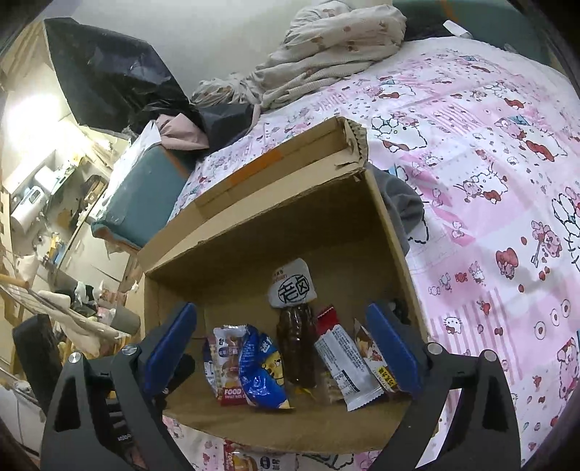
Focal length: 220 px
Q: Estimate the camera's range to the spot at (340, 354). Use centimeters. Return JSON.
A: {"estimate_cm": 18.2}
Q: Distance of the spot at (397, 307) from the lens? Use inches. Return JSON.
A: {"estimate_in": 7.1}
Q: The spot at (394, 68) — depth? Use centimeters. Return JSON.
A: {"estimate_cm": 47.6}
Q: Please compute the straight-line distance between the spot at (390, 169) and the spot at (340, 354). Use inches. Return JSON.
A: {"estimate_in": 10.1}
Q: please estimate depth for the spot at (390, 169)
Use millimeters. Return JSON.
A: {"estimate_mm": 286}
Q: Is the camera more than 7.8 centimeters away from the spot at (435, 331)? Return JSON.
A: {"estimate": true}
